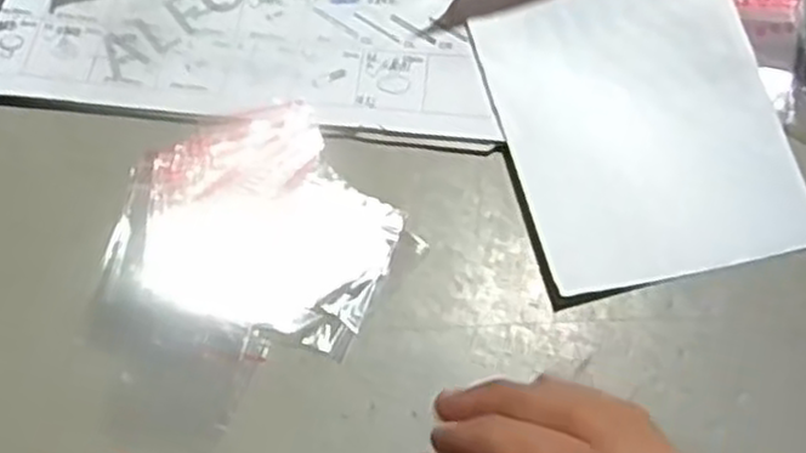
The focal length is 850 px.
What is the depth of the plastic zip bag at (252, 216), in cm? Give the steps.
Opposite edges: (113, 231), (403, 231)
True span ≈ 12.6 cm
Span in pixels = 403 - 113 = 290 px
Distance = focal length * true span / span in pixels = 850 * 12.6 / 290 = 36.9 cm
